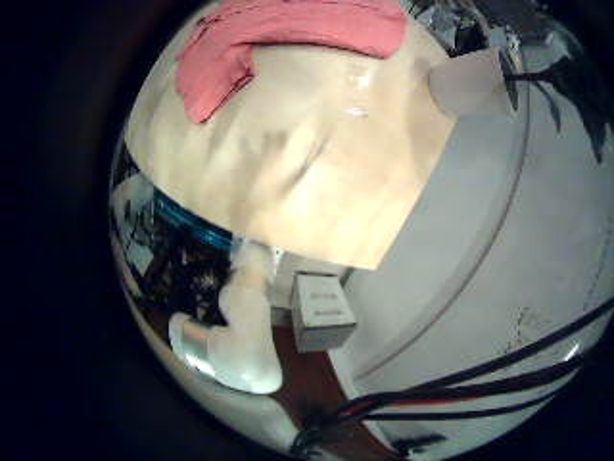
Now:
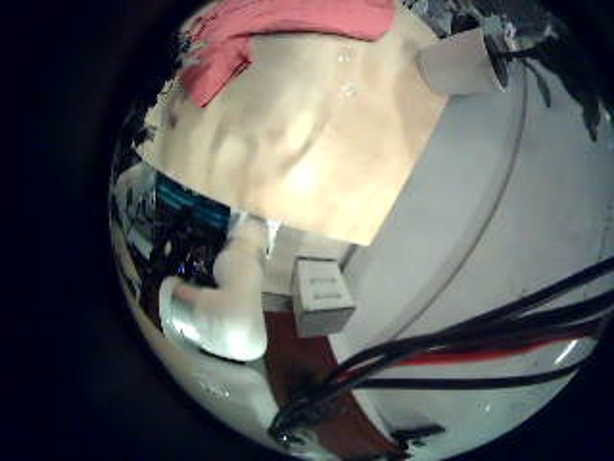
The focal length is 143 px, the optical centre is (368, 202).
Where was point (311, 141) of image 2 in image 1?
[316, 163]
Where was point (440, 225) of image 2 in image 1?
[444, 244]
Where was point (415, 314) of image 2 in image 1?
[417, 332]
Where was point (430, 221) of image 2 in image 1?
[434, 239]
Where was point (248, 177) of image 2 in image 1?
[249, 201]
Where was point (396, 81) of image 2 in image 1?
[406, 101]
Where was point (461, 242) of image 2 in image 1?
[465, 262]
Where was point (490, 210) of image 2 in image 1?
[494, 229]
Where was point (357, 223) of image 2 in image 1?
[362, 250]
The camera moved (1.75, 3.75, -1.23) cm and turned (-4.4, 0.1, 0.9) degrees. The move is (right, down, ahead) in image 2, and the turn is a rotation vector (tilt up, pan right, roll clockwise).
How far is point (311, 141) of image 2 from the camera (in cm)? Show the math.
Same point in image 1: (316, 163)
Lens distortion: too large to triangulate
Depth: about 28.4 cm
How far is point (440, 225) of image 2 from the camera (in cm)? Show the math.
Same point in image 1: (444, 244)
Lens distortion: too large to triangulate
Depth: about 74.8 cm
